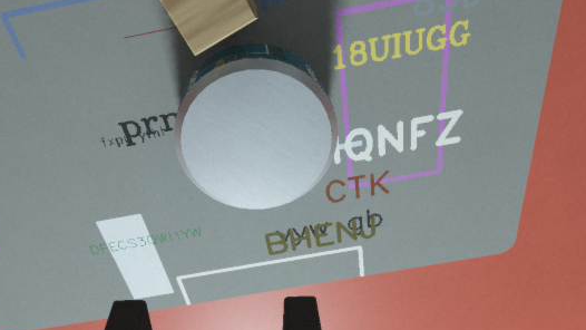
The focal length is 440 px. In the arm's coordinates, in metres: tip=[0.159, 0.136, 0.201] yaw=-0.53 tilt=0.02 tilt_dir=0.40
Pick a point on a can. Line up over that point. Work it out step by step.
Can: pixel (255, 127)
Going straight down, the gripper lands at: (227, 144)
Offset right in the picture: about 0.015 m
Offset up in the picture: about 0.009 m
Picture right, in the arm's axes = (cos(yaw), sin(yaw)) = (cos(-0.53), sin(-0.53)) = (0.863, -0.506)
Picture up, in the arm's axes = (-sin(yaw), cos(yaw)) = (0.506, 0.863)
Move = offset right * picture right + offset up * picture up = 0.015 * (0.863, -0.506) + 0.009 * (0.506, 0.863) = (0.017, 0.000) m
Goal = tip + move = (0.159, 0.136) + (0.017, 0.000) = (0.176, 0.136) m
Length of the move = sqrt(0.017^2 + 0.000^2) = 0.017 m
Already lined up (within 0.02 m)? 0.017 < 0.02, so yes
